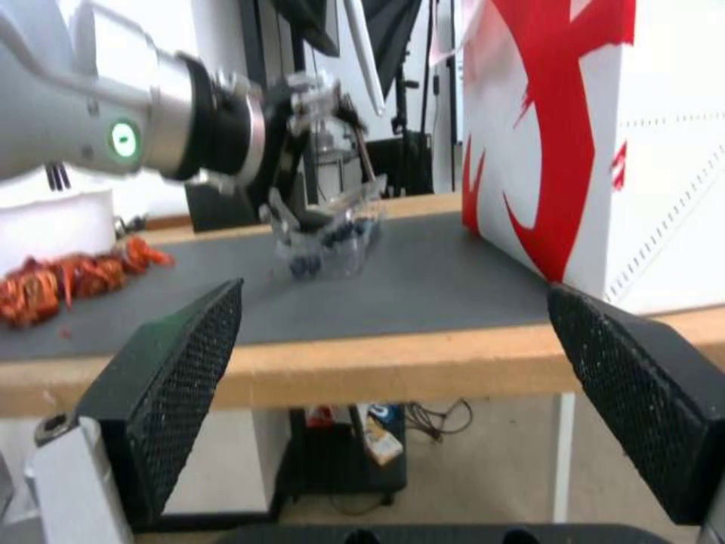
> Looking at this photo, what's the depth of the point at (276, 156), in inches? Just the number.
13.9
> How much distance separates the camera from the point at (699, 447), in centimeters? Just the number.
6.6
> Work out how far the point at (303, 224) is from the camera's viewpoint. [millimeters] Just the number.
391
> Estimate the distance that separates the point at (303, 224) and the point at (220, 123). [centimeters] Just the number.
11.9
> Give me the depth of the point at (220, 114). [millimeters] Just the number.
299
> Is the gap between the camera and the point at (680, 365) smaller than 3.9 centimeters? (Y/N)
N
